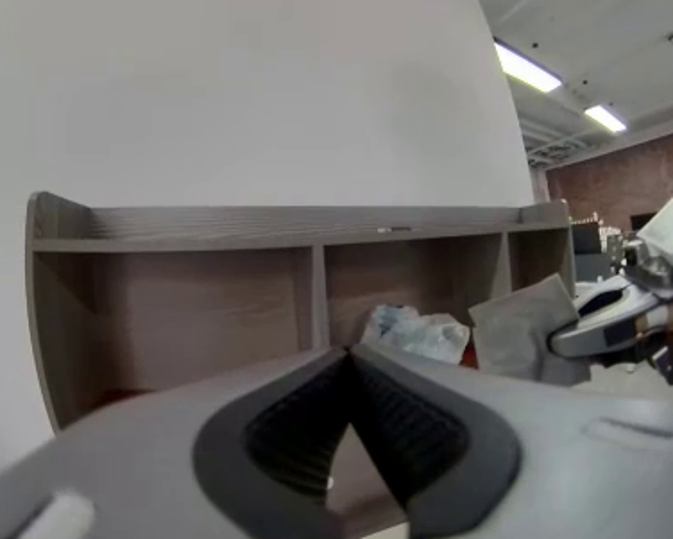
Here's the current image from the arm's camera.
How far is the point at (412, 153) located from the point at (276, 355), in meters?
0.424 meters
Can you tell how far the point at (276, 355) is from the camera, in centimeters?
40.0 centimeters
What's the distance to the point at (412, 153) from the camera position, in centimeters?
46.6 centimeters
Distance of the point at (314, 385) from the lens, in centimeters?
9.4 centimeters
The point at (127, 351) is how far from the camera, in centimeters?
32.8 centimeters
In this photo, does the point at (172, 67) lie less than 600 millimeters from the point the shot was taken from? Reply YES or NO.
YES
